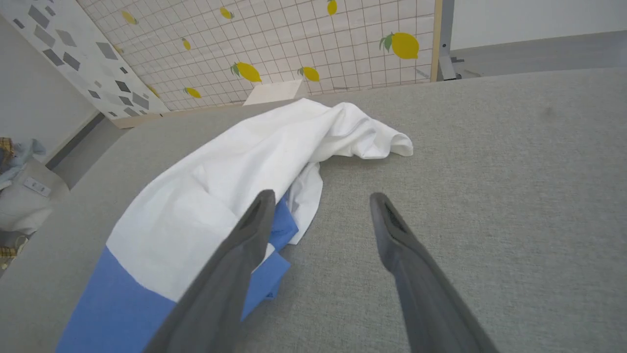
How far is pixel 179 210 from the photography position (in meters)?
0.204

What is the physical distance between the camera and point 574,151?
8.71 inches

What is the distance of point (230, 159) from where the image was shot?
22.5 centimetres

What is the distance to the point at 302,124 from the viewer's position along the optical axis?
0.238 metres

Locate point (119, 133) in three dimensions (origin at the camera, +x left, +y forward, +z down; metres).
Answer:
(1.255, 1.539, -0.275)

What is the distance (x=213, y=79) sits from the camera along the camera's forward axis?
104.4cm

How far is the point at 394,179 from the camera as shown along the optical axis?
0.820ft

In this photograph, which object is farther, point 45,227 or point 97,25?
point 97,25

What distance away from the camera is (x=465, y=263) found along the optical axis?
0.611 ft

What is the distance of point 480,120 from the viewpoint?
0.907ft

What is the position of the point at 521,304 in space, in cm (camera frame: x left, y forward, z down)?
(-14.5, 16.2, 9.0)

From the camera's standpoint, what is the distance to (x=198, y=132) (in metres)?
0.447

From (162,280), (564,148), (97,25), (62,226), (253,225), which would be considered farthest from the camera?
(97,25)

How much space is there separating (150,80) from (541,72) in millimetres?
1394

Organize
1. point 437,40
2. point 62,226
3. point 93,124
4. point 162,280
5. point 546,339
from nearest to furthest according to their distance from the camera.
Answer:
point 546,339
point 162,280
point 62,226
point 437,40
point 93,124

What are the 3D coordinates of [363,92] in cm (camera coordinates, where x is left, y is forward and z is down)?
(-8.0, 38.3, -13.2)

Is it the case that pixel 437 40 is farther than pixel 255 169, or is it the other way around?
pixel 437 40

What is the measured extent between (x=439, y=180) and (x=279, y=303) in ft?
0.614

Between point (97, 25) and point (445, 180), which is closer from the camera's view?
point (445, 180)

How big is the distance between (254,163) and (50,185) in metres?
1.609

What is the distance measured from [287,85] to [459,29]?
0.652 meters

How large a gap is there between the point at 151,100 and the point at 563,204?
1552 millimetres

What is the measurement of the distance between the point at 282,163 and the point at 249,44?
83.8cm
